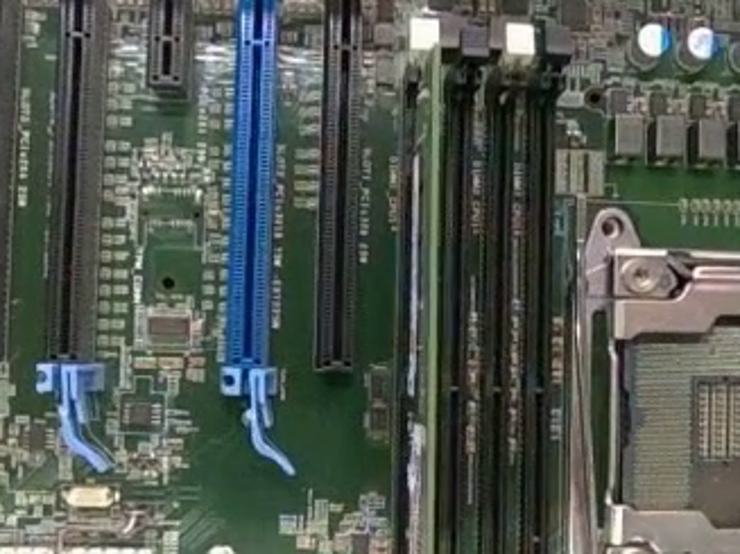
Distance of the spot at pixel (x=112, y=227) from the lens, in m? Approximately 0.215 m.
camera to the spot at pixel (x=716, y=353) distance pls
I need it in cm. Approximately 21.7 cm.
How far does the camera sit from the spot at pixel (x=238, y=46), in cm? Approximately 21.1 cm.
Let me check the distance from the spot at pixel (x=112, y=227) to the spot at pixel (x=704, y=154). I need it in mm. Approximately 145 mm.
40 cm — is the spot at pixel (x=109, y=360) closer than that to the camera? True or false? True.
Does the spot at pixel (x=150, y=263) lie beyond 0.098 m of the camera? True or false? True.
